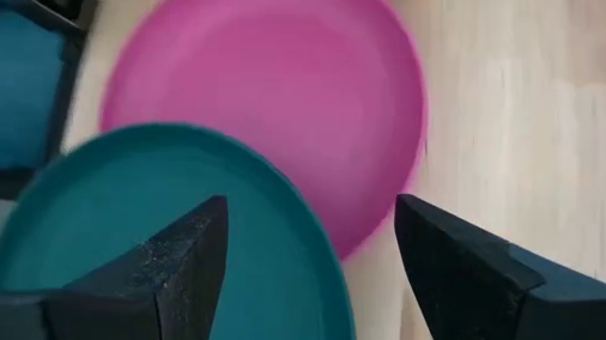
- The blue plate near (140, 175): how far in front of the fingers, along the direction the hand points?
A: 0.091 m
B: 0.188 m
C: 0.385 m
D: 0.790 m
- A
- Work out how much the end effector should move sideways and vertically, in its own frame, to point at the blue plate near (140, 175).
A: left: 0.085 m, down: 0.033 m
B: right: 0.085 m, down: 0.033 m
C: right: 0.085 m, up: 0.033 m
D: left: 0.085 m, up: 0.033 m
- A
